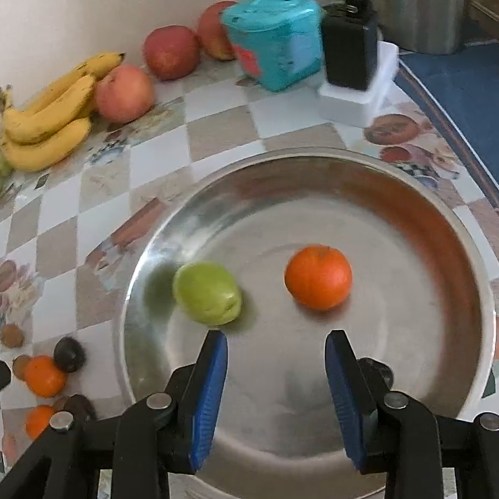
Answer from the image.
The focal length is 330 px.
Jaw opening for the orange fruit seen at x=318, y=277? (in centimeters)
Answer: 4.1cm
Identify whichever of the round metal pan and the teal container lies farther from the camera.
Answer: the teal container
If I'm looking through this camera, how far away is the green fruit seen at x=207, y=292? (in centimeters)
Answer: 19.3cm
